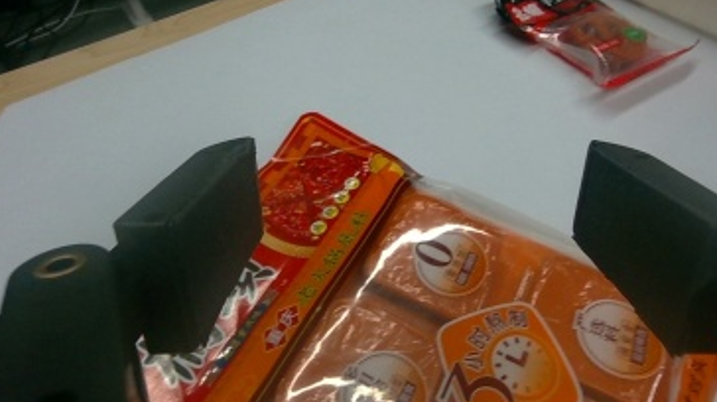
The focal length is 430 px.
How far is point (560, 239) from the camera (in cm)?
23.8
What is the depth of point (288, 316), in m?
0.196
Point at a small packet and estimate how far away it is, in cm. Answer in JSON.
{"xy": [548, 6], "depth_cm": 38.2}
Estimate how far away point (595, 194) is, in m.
0.093
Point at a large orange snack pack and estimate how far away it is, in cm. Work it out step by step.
Position in the image: (444, 314)
Endpoints: (295, 275), (714, 393)
Span in the image = sqrt((714 - 295)^2 + (393 - 275)^2) = 435 px
True span: about 19.4 cm
Distance = focal length * true span / span in the image = 430 * 19.4 / 435 = 19.2 cm
